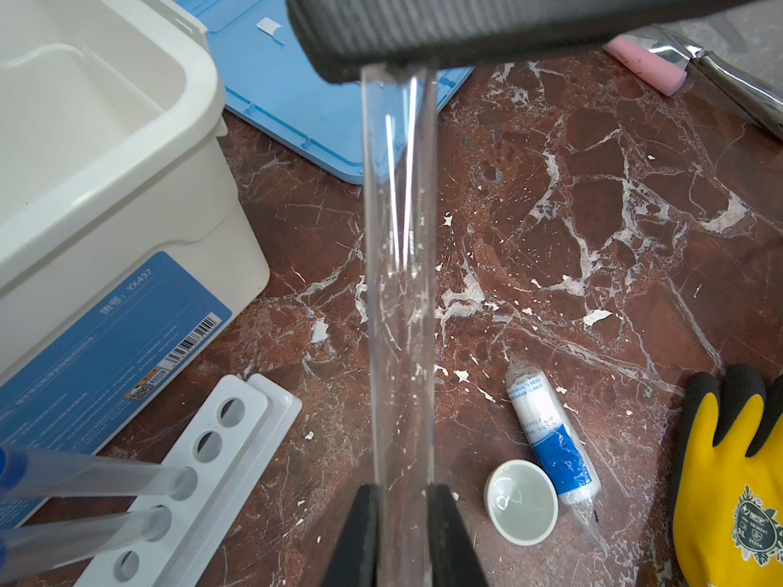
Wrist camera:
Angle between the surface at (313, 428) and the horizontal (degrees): 0
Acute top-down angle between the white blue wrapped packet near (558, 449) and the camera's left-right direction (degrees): 66
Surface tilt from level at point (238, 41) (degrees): 1
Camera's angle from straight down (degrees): 25
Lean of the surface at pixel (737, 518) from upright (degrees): 71
